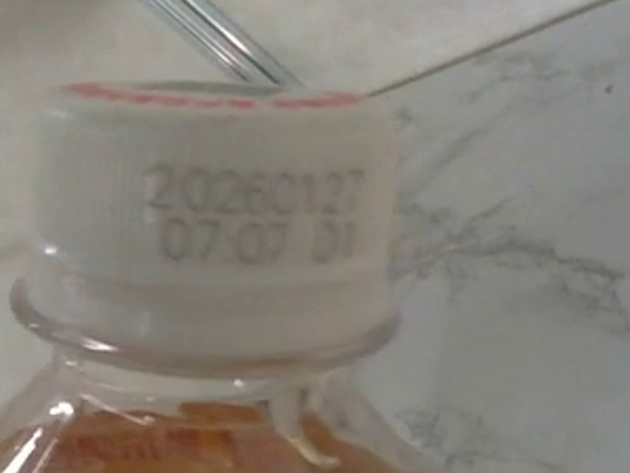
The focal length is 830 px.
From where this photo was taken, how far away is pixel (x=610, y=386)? Its depth is about 404 mm.
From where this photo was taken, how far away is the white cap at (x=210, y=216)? Its depth is about 73 mm.
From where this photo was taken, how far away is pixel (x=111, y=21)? Its depth is about 808 mm.
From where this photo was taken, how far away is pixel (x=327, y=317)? Its depth is about 79 mm.
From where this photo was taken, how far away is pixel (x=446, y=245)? Its depth is about 577 mm.
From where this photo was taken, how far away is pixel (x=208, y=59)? Its depth is about 865 mm.
